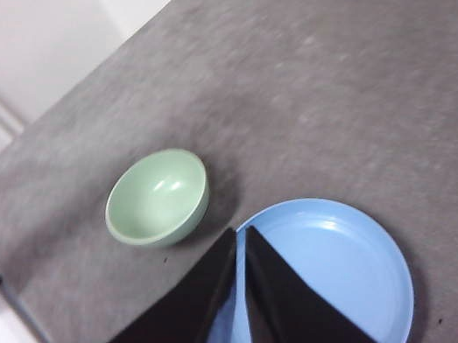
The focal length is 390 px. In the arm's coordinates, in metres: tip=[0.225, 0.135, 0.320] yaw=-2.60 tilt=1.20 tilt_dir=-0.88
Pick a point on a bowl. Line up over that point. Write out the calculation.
Bowl: at (158, 196)
Going straight down, the gripper lands: below the image
Gap right in the image: about -0.217 m
Gap up in the image: about 0.273 m
Image right, in the arm's axes = (cos(yaw), sin(yaw)) = (cos(-2.60), sin(-2.60)) = (-0.857, -0.516)
Image up, in the arm's axes = (-sin(yaw), cos(yaw)) = (0.516, -0.857)
Move = gap right * image right + gap up * image up = -0.217 * (-0.857, -0.516) + 0.273 * (0.516, -0.857) = (0.327, -0.122) m
Target = tip + move = (0.225, 0.135) + (0.327, -0.122) = (0.552, 0.013) m
Length of the move = sqrt(0.327^2 + (-0.122)^2) = 0.349 m
Lined up before moving (within 0.02 m)? 0.349 >= 0.02, so no
